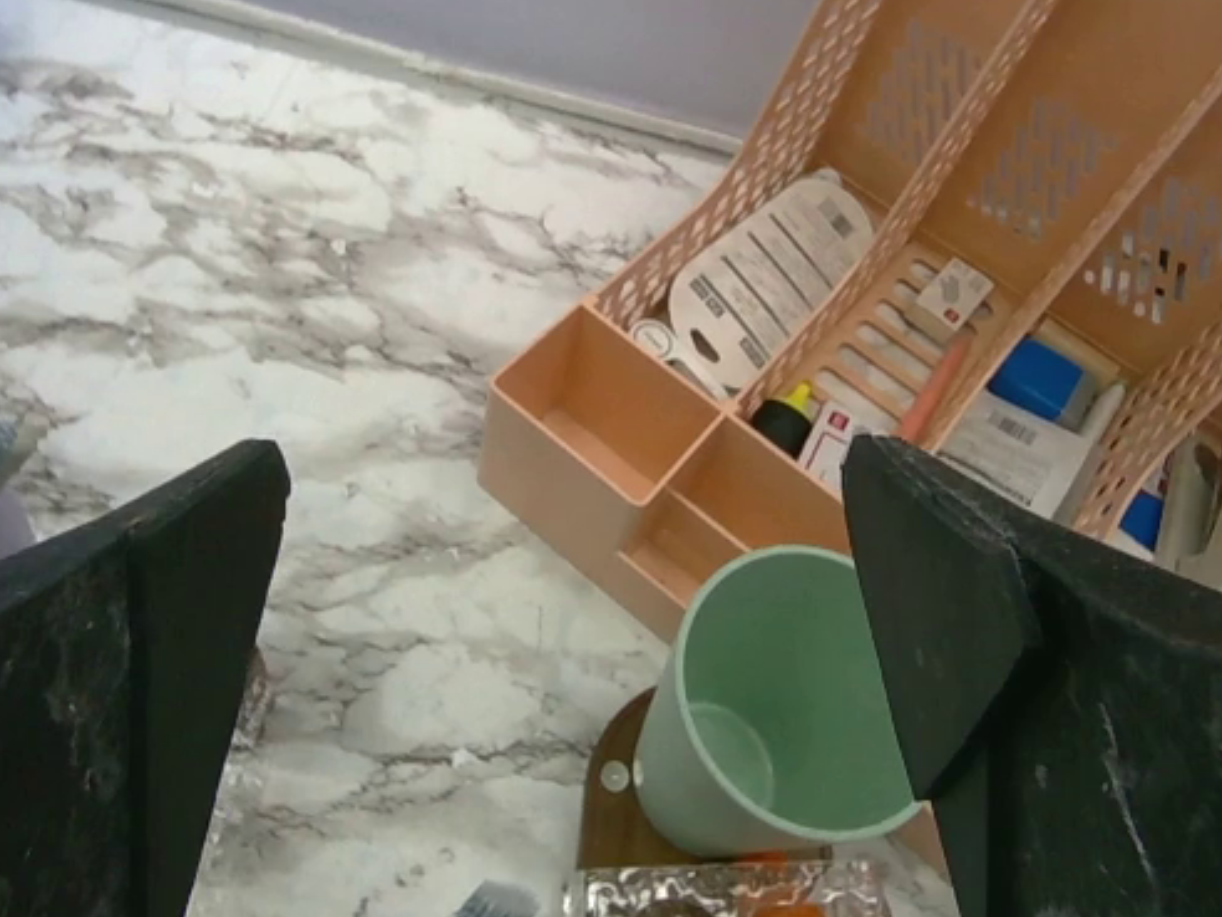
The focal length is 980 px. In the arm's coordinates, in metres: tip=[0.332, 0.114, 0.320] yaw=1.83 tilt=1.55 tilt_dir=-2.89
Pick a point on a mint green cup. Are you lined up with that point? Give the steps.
Mint green cup: at (766, 751)
Where the gripper would land if lowered vertically: (461, 854)
Error right in the picture: about 0.120 m
Error up in the picture: about 0.034 m
Picture right, in the arm's axes = (cos(yaw), sin(yaw)) = (cos(1.83), sin(1.83)) = (-0.256, 0.967)
Picture up, in the arm's axes = (-sin(yaw), cos(yaw)) = (-0.967, -0.256)
Move = error right * picture right + error up * picture up = 0.120 * (-0.256, 0.967) + 0.034 * (-0.967, -0.256) = (-0.064, 0.107) m
Goal = tip + move = (0.332, 0.114) + (-0.064, 0.107) = (0.268, 0.221) m
Distance to move = sqrt((-0.064)^2 + 0.107^2) = 0.125 m
Lined up (within 0.02 m)? 0.125 >= 0.02, so no
